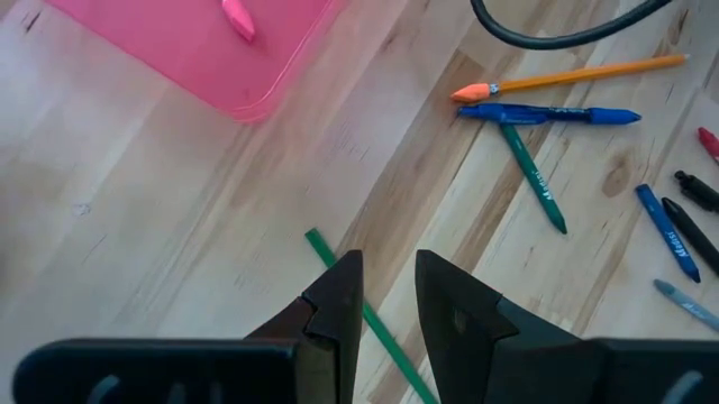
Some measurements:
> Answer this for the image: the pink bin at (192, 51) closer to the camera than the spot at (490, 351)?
Nope.
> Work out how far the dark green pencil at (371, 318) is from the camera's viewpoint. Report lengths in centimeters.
23.1 cm.
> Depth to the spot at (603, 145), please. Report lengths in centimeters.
26.5 cm.
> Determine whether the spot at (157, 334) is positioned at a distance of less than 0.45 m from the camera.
Yep.
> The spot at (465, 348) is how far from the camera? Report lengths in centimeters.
7.1 cm.
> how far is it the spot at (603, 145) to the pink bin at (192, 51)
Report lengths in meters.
0.287 m.
